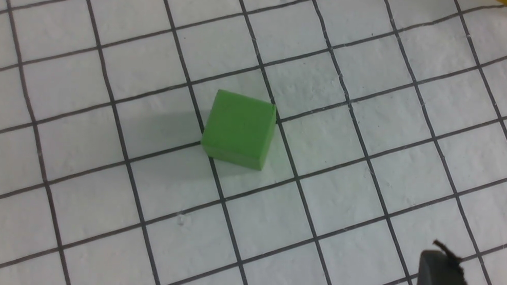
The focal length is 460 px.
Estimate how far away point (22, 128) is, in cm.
28.5
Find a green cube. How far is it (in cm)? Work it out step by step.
Location: (239, 128)
Edge pixels: (207, 120), (272, 138)
Apparent span = sqrt((272 - 207)**2 + (138 - 120)**2) = 67 px
Physical span ~ 3.8 cm
Depth = focal length * physical span / apparent span = 460 * 3.8 / 67 = 26.1 cm
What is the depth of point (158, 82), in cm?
30.0
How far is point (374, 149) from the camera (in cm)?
30.5
